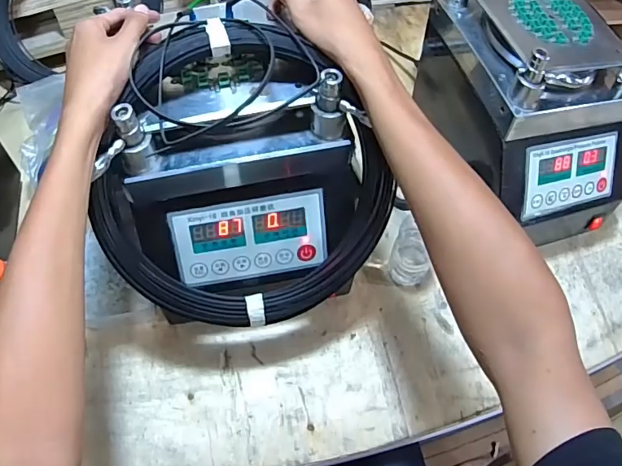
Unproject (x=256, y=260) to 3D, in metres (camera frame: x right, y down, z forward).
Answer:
(-0.055, 0.028, 0.505)

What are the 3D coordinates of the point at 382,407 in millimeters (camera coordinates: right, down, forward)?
(87, 202, 552)

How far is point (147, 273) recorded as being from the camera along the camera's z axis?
0.450 meters

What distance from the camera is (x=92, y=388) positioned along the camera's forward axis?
0.541 meters

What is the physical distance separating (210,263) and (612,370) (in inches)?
51.96

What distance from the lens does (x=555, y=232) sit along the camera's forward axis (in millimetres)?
644

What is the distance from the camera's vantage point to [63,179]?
327 millimetres

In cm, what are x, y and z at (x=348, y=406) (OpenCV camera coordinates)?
(4.8, 20.0, 55.4)

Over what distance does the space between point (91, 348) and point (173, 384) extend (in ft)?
0.373

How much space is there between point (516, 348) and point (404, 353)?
0.296 meters

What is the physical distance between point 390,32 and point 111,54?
625mm

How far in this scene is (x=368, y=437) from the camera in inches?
21.19

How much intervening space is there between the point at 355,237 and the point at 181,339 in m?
0.251

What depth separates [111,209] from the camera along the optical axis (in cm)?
42.7

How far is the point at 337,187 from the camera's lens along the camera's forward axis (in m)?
0.491

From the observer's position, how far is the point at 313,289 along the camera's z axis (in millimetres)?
491

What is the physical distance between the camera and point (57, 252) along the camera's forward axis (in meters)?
0.310
